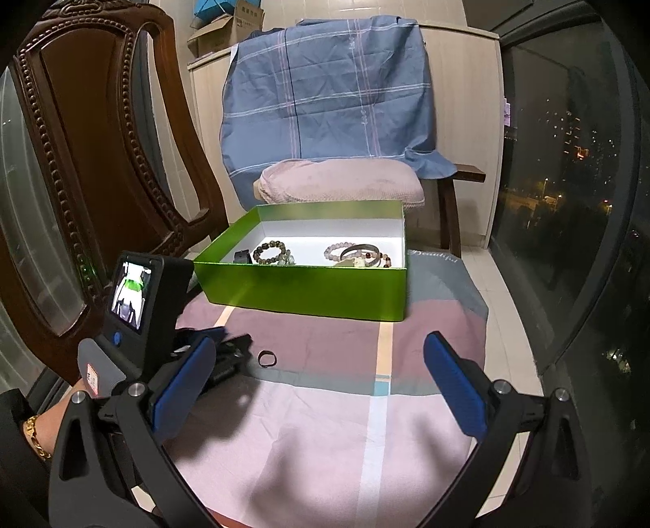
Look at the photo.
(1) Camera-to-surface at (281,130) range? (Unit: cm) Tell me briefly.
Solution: 96.5 centimetres from the camera.
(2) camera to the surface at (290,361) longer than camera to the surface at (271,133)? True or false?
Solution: False
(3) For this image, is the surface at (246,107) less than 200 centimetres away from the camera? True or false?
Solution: True
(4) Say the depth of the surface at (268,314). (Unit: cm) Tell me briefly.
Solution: 30.7 centimetres or so.
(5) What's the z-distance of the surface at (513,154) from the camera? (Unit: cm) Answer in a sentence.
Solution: It's about 79.4 centimetres away.
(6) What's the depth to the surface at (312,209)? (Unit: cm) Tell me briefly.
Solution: 43.5 centimetres or so.
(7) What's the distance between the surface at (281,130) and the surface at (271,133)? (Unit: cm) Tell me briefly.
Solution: Roughly 4.7 centimetres in a straight line.
